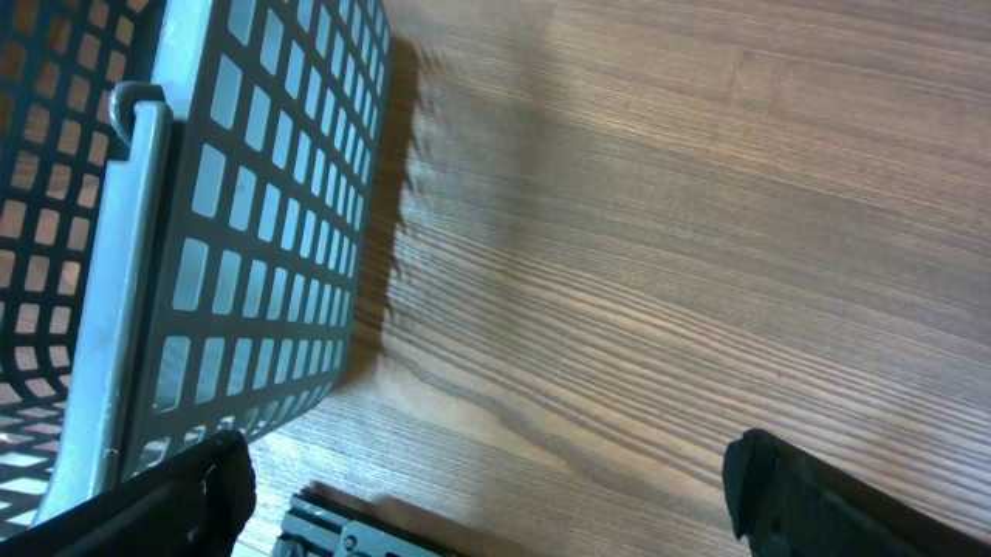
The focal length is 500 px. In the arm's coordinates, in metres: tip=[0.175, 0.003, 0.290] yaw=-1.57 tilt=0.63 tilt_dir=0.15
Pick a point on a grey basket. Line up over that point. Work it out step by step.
Grey basket: pixel (233, 232)
Spot straight below the gripper: (536, 385)
Error right in the image: about -0.118 m
Error up in the image: about 0.070 m
Image right, in the arm's axes = (cos(yaw), sin(yaw)) = (cos(-1.57), sin(-1.57)) = (0.001, -1.000)
Image up, in the arm's axes = (-sin(yaw), cos(yaw)) = (1.000, 0.001)
Move = error right * image right + error up * image up = -0.118 * (0.001, -1.000) + 0.070 * (1.000, 0.001) = (0.070, 0.118) m
Goal = tip + move = (0.175, 0.003) + (0.070, 0.118) = (0.245, 0.121) m
Length of the move = sqrt(0.070^2 + 0.118^2) = 0.137 m
Lined up to begin with (within 0.02 m)? 0.137 >= 0.02, so no
